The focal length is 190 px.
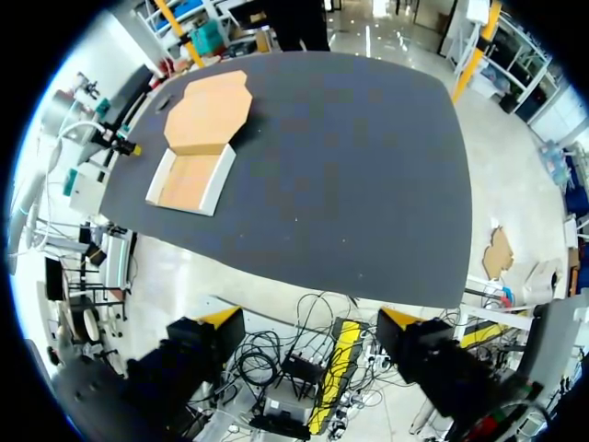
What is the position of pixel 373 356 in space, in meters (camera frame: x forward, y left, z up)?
(0.897, -0.371, -0.684)

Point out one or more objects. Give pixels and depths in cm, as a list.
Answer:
- box (191,180): 36.4 cm

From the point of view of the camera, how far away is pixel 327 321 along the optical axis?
38.41 inches

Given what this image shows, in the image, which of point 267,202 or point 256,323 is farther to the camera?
point 256,323

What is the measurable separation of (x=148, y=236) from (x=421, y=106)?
2.507ft

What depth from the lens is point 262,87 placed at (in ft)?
1.317

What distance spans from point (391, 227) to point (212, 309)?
3.538 ft

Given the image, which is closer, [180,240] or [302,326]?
[180,240]

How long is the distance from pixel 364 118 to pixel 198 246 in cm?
43.9

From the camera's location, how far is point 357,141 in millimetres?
341

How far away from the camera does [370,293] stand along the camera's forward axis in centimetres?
29.4

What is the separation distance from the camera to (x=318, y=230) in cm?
31.8

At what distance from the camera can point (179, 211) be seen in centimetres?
35.8

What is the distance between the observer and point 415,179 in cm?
31.7

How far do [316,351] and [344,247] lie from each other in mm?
831

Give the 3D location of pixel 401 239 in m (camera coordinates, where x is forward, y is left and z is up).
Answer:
(0.302, -0.160, -0.006)

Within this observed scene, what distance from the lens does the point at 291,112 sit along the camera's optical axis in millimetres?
370

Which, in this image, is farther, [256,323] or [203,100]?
[256,323]
